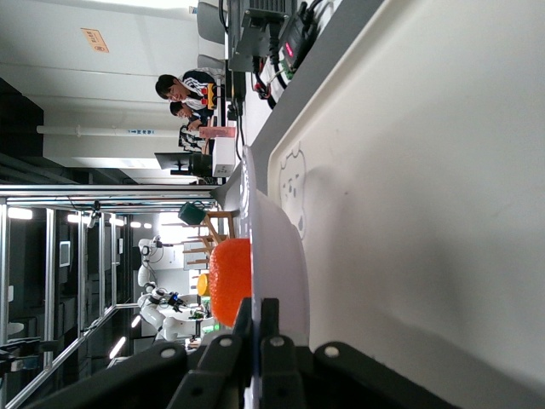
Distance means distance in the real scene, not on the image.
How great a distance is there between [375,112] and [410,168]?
0.155ft

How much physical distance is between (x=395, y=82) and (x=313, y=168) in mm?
131

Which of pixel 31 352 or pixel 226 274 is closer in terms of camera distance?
pixel 226 274

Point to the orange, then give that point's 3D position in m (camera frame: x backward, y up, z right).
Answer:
[230,277], at (-0.210, -0.046, -0.029)

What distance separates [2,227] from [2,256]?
169mm

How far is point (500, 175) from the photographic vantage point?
112 mm

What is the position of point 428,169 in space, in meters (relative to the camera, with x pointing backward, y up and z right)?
(-0.147, 0.016, 0.069)

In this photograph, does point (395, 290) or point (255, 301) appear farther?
point (395, 290)

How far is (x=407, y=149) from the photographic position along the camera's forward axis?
0.532ft

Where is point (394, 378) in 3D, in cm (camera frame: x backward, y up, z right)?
(-9.8, -5.2, 3.6)

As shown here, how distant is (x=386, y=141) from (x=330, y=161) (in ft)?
0.259

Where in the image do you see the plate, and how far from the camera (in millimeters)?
[282, 256], 172 millimeters

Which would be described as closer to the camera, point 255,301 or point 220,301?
point 255,301

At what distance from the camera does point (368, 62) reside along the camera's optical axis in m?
0.195

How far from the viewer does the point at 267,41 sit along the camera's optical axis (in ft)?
1.432

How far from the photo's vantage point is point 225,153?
1078mm

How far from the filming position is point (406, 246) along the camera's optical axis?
164 mm

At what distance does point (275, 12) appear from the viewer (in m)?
0.379

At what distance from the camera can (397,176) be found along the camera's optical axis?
0.170m
